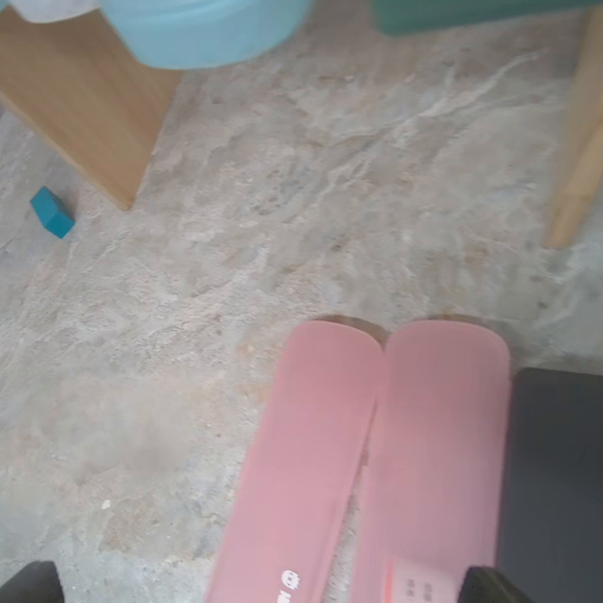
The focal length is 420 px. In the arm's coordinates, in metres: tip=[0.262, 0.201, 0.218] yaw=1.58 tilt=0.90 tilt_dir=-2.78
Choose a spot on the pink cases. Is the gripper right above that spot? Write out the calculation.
Pink cases: pixel (298, 465)
Spot straight below the gripper: (382, 540)
Offset right in the picture ≈ -0.053 m
Offset up in the picture ≈ 0.043 m
Picture right, in the arm's axes = (cos(yaw), sin(yaw)) = (cos(1.58), sin(1.58)) = (-0.009, 1.000)
Picture up, in the arm's axes = (-sin(yaw), cos(yaw)) = (-1.000, -0.009)
Move = offset right * picture right + offset up * picture up = -0.053 * (-0.009, 1.000) + 0.043 * (-1.000, -0.009) = (-0.043, -0.053) m
Target = tip + move = (0.262, 0.201) + (-0.043, -0.053) = (0.219, 0.148) m
Length of the move = sqrt((-0.043)^2 + (-0.053)^2) = 0.068 m
Lined up (within 0.02 m)? 0.068 >= 0.02, so no
